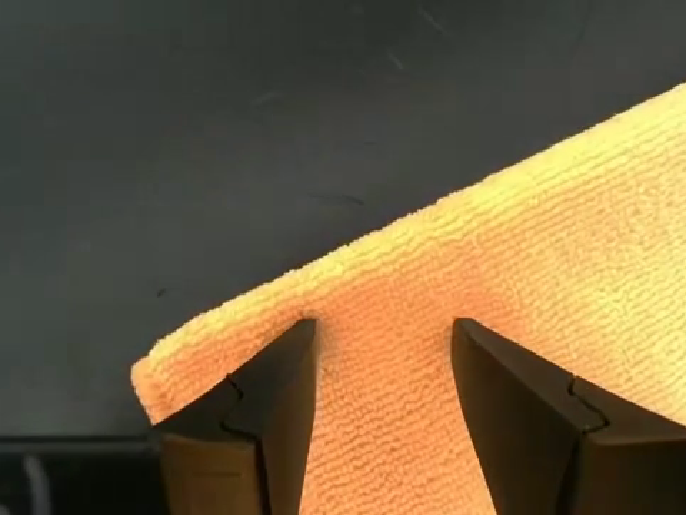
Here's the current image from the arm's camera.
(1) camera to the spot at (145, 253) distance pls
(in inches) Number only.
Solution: 4.8
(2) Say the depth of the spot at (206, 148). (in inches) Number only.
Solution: 4.9
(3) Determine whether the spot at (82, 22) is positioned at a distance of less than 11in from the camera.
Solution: Yes.
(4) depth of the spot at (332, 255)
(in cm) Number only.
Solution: 11.5
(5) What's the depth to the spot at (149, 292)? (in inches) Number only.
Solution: 4.8
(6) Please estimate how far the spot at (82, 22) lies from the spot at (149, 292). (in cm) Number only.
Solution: 7.7
